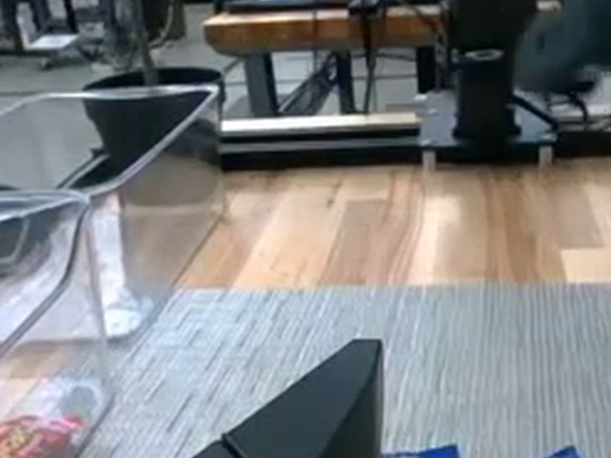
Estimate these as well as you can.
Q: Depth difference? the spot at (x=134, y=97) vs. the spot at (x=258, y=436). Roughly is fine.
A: 609 mm.
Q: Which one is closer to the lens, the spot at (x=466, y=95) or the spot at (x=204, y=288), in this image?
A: The spot at (x=204, y=288).
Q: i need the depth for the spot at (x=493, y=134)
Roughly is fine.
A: 728 mm.
